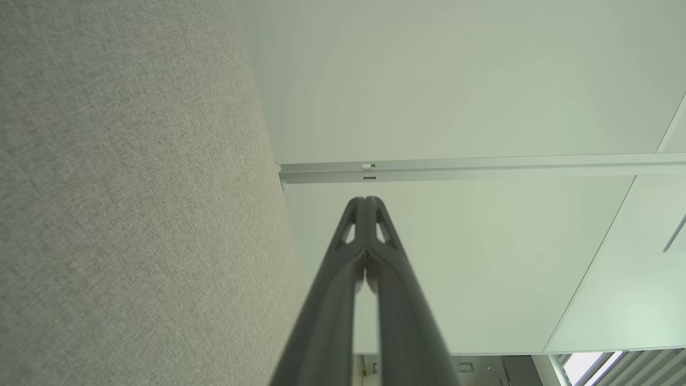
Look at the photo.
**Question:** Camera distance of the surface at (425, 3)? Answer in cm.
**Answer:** About 49.6 cm from the camera.

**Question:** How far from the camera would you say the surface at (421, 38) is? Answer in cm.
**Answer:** I'd say 52.8 cm.

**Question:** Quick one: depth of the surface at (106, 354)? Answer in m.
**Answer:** I'd say 0.144 m.

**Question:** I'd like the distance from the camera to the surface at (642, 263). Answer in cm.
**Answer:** That's 79.3 cm.

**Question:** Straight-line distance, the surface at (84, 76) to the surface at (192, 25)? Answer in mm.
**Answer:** approx 109 mm

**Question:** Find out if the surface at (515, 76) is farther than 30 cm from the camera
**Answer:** Yes

